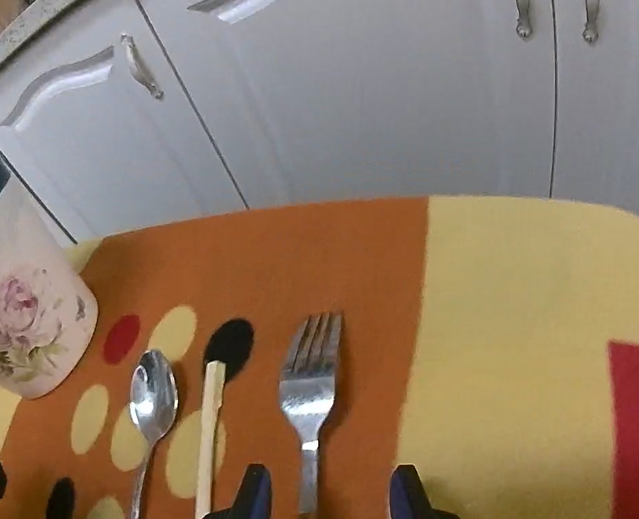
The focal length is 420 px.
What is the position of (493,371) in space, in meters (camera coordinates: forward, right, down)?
(0.152, 0.069, 0.041)

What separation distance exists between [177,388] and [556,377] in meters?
0.172

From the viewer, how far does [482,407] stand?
0.143 m

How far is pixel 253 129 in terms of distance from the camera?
0.548 metres

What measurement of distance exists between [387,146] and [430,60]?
0.437 feet

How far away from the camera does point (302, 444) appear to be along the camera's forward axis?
14.6 cm

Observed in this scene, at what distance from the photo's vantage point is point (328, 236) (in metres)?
0.234

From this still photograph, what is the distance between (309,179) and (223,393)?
17.66 inches

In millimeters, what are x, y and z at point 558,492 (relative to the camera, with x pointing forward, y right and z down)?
(111, 84, 74)

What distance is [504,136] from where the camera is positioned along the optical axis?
1.510ft

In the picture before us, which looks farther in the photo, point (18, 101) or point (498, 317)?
point (18, 101)

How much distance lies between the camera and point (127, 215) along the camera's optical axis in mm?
739

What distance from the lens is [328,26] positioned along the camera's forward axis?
1.376 feet

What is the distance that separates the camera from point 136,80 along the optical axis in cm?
50.8

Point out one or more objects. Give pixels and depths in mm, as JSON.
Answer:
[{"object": "steel spoon", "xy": [153, 399], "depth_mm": 175}, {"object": "floral utensil pot", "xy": [5, 324], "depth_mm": 183}, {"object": "steel fork", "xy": [312, 379], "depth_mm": 159}, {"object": "wooden chopstick", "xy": [206, 446], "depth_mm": 162}]

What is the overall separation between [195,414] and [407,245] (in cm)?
13.2

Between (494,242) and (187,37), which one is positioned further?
(187,37)

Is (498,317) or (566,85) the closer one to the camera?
(498,317)
